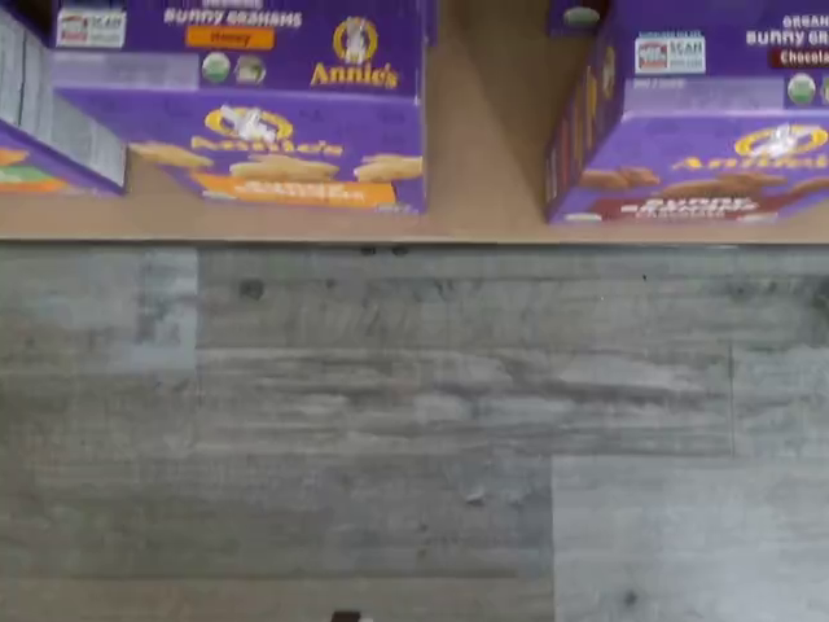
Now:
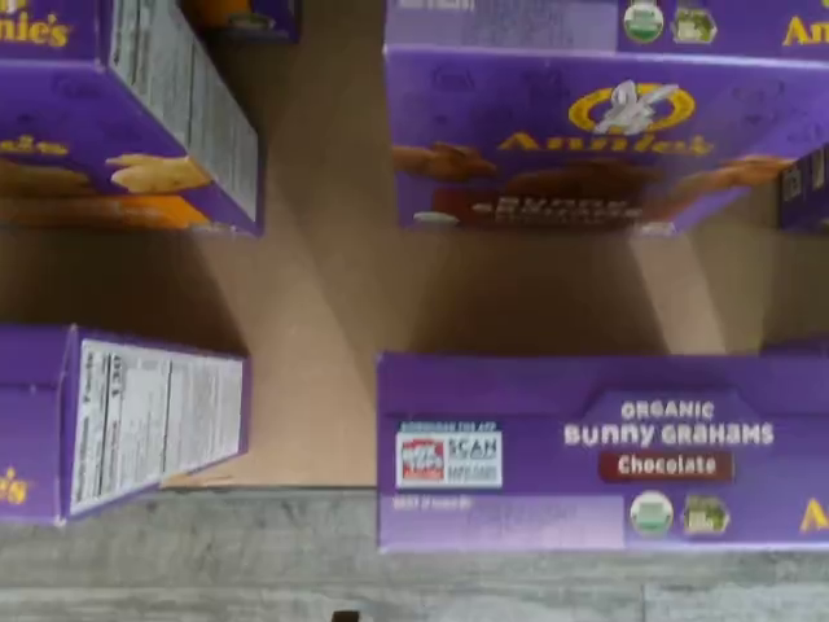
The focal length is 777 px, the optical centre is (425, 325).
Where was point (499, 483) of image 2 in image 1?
[700, 73]
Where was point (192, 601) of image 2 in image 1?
[365, 359]
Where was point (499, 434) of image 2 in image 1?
[700, 42]
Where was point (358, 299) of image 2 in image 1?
[510, 94]
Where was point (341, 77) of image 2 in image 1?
out of view
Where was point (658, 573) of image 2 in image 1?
[743, 337]
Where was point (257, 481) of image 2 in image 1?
[432, 237]
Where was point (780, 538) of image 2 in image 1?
out of view
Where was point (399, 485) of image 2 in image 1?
[634, 75]
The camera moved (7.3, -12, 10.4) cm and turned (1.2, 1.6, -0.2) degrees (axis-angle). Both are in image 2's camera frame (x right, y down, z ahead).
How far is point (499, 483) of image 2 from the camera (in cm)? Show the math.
Match in image 1: (700, 73)
Lens distortion: small
With the camera's turn undone = (700, 73) rotated by (-1.2, -1.6, 0.2) degrees = (675, 94)
Parallax in y = 94 − 483 = -389 px
Pixels from centre = 94 − 325 = -231 px
Depth = (focal length × move down − pixels from centre × move ahead) ÷ parallax = (777 × (-12) − (-231) × 10.4) ÷ (-389) = (-9324 − (-2402.4)) ÷ (-389) = -6921.6 ÷ (-389) = 17.8 cm
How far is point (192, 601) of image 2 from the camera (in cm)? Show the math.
Match in image 1: (365, 359)
Lens distortion: small
With the camera's turn undone = (365, 359) rotated by (-1.2, -1.6, 0.2) degrees = (343, 375)
Parallax in y = 375 − 601 = -226 px
Pixels from centre = 375 − 325 = 50 px
Depth = (focal length × move down − pixels from centre × move ahead) ÷ parallax = (777 × (-12) − 50 × 10.4) ÷ (-226) = (-9324 − 520) ÷ (-226) = -9844 ÷ (-226) = 43.6 cm
